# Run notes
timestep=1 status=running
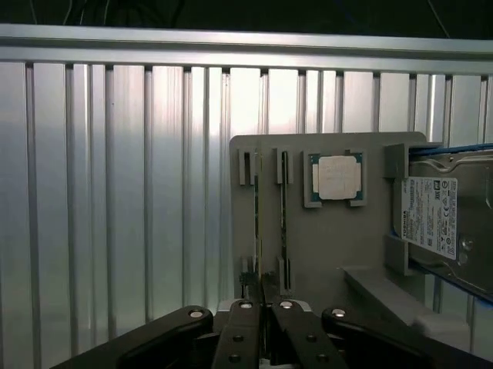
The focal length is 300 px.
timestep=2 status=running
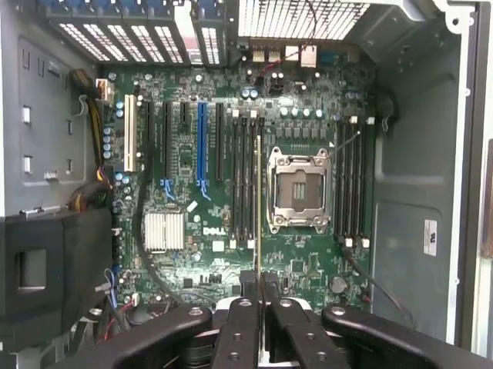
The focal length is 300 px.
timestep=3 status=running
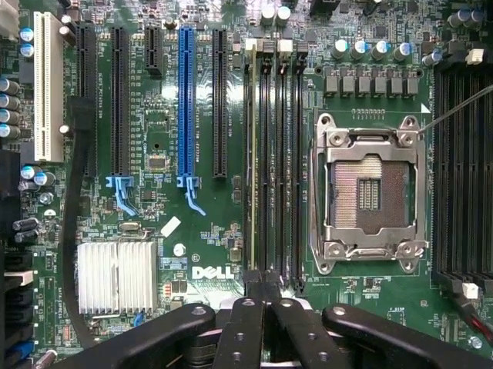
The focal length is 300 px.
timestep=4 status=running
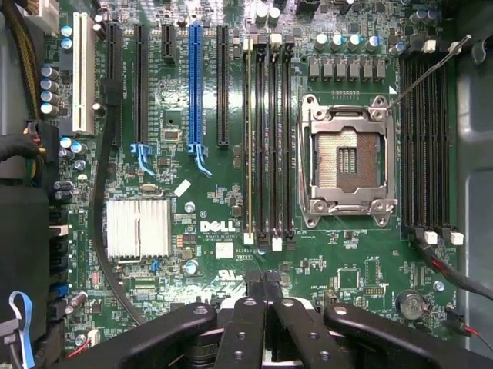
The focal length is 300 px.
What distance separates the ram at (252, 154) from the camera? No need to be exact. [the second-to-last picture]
The ram at (252, 154) sits about 19 centimeters away.
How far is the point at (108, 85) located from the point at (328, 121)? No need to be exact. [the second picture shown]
That's roughly 26 centimeters.
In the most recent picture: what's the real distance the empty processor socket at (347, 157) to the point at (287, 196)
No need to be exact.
The distance is about 6 centimeters.
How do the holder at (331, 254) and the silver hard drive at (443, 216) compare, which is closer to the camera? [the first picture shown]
The silver hard drive is closer to the camera.
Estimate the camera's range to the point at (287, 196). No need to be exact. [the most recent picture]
23 centimeters.
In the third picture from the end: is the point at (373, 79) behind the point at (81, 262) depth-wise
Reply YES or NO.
YES.
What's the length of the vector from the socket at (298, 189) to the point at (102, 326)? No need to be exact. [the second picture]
Estimated: 27 centimeters.
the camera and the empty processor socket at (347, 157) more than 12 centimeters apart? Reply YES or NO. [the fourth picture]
YES.
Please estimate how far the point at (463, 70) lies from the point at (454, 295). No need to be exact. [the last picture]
Somewhere around 18 centimeters.
